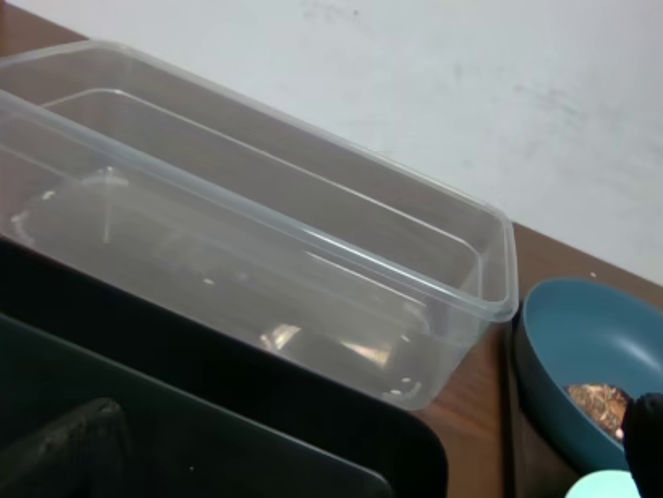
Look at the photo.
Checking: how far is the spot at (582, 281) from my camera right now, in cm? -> 41.6 cm.
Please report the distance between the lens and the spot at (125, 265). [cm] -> 32.0 cm.
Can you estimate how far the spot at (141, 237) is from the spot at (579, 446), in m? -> 0.282 m.
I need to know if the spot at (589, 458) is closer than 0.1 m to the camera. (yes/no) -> No.
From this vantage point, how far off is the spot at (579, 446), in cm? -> 30.3 cm.
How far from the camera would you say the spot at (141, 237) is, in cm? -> 30.5 cm.
